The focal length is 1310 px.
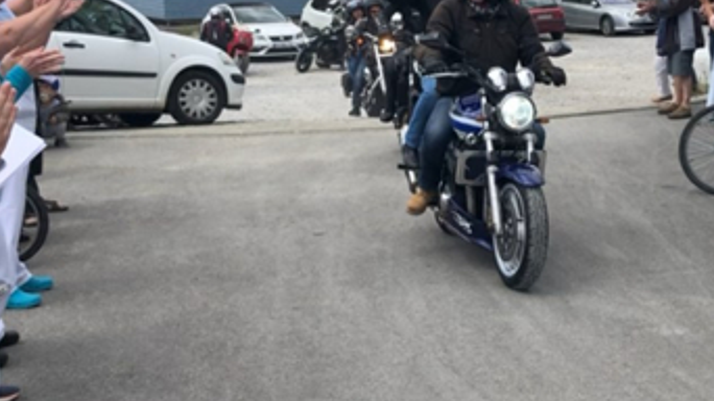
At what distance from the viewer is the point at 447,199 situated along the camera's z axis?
28.7ft

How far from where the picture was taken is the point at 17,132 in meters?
3.85

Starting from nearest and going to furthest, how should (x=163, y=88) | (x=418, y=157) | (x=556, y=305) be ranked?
(x=556, y=305)
(x=418, y=157)
(x=163, y=88)

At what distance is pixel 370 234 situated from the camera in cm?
954

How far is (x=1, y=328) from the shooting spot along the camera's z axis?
6920 millimetres

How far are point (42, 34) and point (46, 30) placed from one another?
1.3 inches

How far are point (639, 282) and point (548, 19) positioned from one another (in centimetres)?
3289

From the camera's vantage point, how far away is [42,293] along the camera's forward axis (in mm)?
8228

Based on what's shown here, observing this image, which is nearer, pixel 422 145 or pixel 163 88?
pixel 422 145

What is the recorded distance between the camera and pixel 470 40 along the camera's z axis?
28.3ft

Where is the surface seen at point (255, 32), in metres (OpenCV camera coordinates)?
(-2.62, -4.40, 34.82)

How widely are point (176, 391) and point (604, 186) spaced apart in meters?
5.96

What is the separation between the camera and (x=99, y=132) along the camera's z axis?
622 inches

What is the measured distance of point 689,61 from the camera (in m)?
16.1

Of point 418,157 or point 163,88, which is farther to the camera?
point 163,88

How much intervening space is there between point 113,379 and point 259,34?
28760 millimetres

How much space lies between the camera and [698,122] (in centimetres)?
1092

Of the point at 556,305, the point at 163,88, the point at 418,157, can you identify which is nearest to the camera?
the point at 556,305

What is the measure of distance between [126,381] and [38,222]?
9.50ft

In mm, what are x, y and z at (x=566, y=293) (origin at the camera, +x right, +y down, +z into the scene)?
(1258, 558, 7768)

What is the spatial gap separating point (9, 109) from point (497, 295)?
5230 millimetres

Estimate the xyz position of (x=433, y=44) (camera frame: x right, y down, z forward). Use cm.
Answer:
(49, -101, 847)

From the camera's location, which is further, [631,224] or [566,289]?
[631,224]
